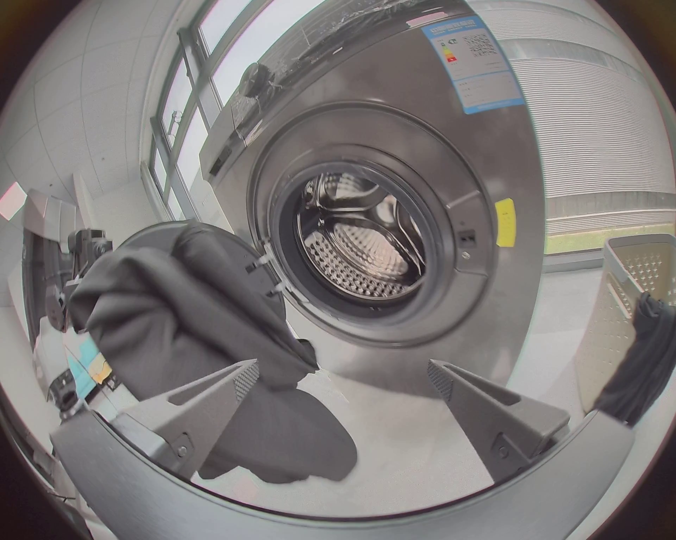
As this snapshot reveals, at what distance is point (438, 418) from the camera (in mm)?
358

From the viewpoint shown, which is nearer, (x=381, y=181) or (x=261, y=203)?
(x=381, y=181)

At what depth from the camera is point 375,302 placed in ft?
1.359

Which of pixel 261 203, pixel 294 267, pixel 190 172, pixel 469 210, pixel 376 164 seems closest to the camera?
pixel 469 210

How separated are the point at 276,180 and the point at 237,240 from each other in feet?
0.521

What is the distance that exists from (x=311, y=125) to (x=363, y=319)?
0.357 m

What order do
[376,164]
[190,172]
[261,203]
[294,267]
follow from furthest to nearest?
[190,172] > [294,267] > [261,203] > [376,164]

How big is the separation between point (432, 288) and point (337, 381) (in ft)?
1.752

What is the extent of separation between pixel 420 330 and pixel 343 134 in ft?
1.090

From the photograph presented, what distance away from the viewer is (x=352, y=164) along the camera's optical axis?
0.213 metres

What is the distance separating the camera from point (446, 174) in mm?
169

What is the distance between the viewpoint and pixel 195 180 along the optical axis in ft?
5.280

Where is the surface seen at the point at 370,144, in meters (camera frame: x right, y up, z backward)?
(0.037, 0.151, -0.193)

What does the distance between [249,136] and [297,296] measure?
0.362 meters

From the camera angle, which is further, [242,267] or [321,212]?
[321,212]

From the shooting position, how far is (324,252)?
1.650ft

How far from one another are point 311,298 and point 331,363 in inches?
11.39

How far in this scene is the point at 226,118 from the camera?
9.79 inches

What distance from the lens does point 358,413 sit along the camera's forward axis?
0.464 metres

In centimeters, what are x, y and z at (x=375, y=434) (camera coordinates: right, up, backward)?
(9.9, -45.3, -38.8)

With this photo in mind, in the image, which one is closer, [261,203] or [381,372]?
[261,203]

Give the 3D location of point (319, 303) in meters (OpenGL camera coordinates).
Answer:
(-0.046, -0.078, -0.419)

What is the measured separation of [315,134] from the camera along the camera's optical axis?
213 millimetres
